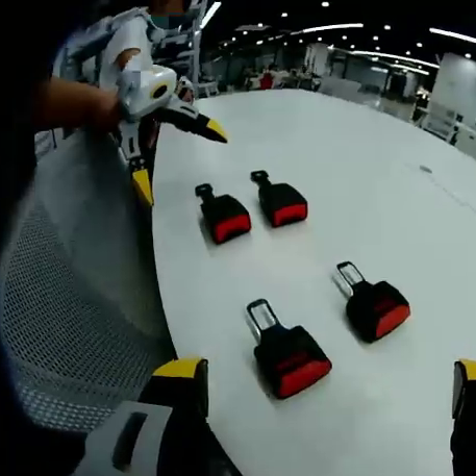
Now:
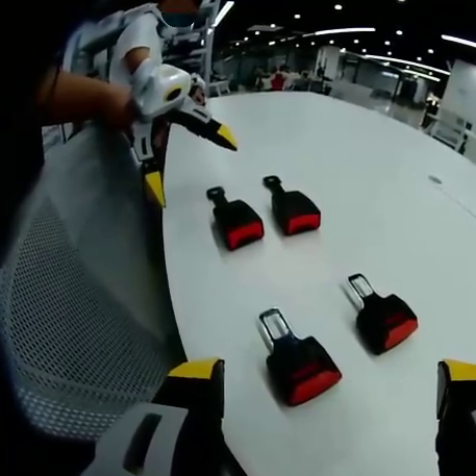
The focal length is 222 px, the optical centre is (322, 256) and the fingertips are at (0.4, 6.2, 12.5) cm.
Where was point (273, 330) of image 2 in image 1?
[260, 321]
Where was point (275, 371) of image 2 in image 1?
[263, 362]
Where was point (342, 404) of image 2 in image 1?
[333, 395]
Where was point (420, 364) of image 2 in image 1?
[414, 351]
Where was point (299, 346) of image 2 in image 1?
[287, 336]
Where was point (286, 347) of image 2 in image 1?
[274, 337]
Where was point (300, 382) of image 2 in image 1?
[288, 373]
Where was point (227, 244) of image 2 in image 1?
[214, 237]
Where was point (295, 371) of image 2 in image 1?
[282, 362]
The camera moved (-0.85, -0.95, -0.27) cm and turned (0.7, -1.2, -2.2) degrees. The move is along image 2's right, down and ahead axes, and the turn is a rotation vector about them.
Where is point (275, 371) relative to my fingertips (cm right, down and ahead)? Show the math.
In image 1: (263, 362)
Lens distortion: too large to triangulate
Depth: about 16.3 cm
Right of the camera: about -3.9 cm
Down from the camera: about 9.5 cm
Offset = (right, down, depth) - fingertips = (-3.9, 9.5, 16.3) - (0.4, 6.2, 12.5) = (-4.3, 3.3, 3.8) cm
Would closing now pinch that exact spot? no
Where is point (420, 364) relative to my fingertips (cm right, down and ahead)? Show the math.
In image 1: (414, 351)
Lens distortion: too large to triangulate
Depth: about 19.9 cm
Right of the camera: about 10.4 cm
Down from the camera: about 11.4 cm
Offset = (right, down, depth) - fingertips = (10.4, 11.4, 19.9) - (0.4, 6.2, 12.5) = (10.0, 5.2, 7.4) cm
Would closing now pinch that exact spot? no
